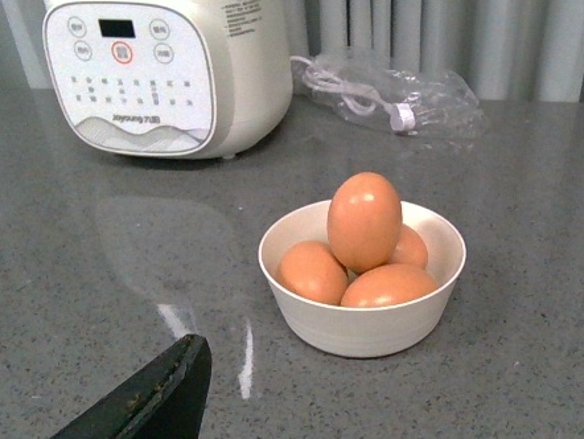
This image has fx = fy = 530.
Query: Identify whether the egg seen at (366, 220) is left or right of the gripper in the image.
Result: Left
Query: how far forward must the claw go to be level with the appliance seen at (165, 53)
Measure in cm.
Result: 37.7 centimeters
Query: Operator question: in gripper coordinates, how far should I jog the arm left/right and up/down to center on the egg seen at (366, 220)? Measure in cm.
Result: 1.1 centimeters to the left, 6.7 centimeters down
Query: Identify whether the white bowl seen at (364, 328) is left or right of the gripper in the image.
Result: Left
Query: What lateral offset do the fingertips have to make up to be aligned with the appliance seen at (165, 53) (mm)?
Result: 181 millimeters to the left
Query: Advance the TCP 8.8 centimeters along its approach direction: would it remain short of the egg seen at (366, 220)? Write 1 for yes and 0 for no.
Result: 1
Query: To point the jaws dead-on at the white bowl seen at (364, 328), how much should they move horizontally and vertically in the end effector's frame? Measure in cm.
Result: 1.2 centimeters to the left, 10.7 centimeters down
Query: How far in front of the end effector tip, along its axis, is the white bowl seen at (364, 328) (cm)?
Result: 13.1 centimeters
